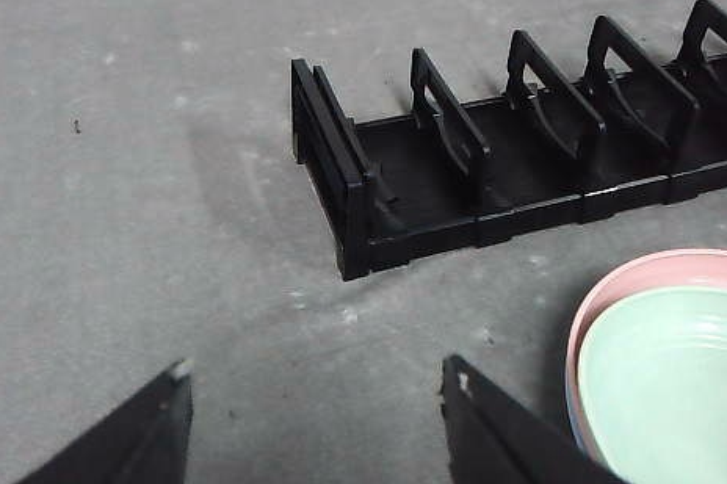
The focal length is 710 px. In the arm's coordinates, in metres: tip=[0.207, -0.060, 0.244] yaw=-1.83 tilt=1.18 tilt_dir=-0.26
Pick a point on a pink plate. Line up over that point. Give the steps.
Pink plate: at (719, 268)
Spot straight below the gripper: below the picture
Gap right in the picture ~ 0.218 m
Gap up in the picture ~ 0.196 m
Picture right, in the arm's axes = (cos(yaw), sin(yaw)) = (cos(-1.83), sin(-1.83)) = (-0.256, -0.967)
Picture up, in the arm's axes = (-sin(yaw), cos(yaw)) = (0.967, -0.256)
Move = gap right * picture right + gap up * picture up = 0.218 * (-0.256, -0.967) + 0.196 * (0.967, -0.256) = (0.134, -0.261) m
Goal = tip + move = (0.207, -0.060) + (0.134, -0.261) = (0.341, -0.321) m
Length of the move = sqrt(0.134**2 + (-0.261)**2) = 0.293 m
Already lined up (within 0.02 m)? 0.293 >= 0.02, so no
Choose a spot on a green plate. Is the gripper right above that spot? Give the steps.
Green plate: at (691, 373)
Spot straight below the gripper: below the picture
Gap right in the picture ~ 0.190 m
Gap up in the picture ~ 0.143 m
Picture right, in the arm's axes = (cos(yaw), sin(yaw)) = (cos(-1.83), sin(-1.83)) = (-0.256, -0.967)
Picture up, in the arm's axes = (-sin(yaw), cos(yaw)) = (0.967, -0.256)
Move = gap right * picture right + gap up * picture up = 0.190 * (-0.256, -0.967) + 0.143 * (0.967, -0.256) = (0.090, -0.220) m
Goal = tip + move = (0.207, -0.060) + (0.090, -0.220) = (0.297, -0.280) m
Length of the move = sqrt(0.090**2 + (-0.220)**2) = 0.238 m
Lined up (within 0.02 m)? 0.238 >= 0.02, so no
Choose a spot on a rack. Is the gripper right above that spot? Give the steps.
Rack: at (452, 174)
Spot straight below the gripper: below the picture
Gap right in the picture ~ 0.084 m
Gap up in the picture ~ 0.288 m
Picture right, in the arm's axes = (cos(yaw), sin(yaw)) = (cos(-1.83), sin(-1.83)) = (-0.256, -0.967)
Picture up, in the arm's axes = (-sin(yaw), cos(yaw)) = (0.967, -0.256)
Move = gap right * picture right + gap up * picture up = 0.084 * (-0.256, -0.967) + 0.288 * (0.967, -0.256) = (0.257, -0.155) m
Goal = tip + move = (0.207, -0.060) + (0.257, -0.155) = (0.464, -0.215) m
Length of the move = sqrt(0.257**2 + (-0.155)**2) = 0.300 m
Lined up (within 0.02 m)? 0.300 >= 0.02, so no
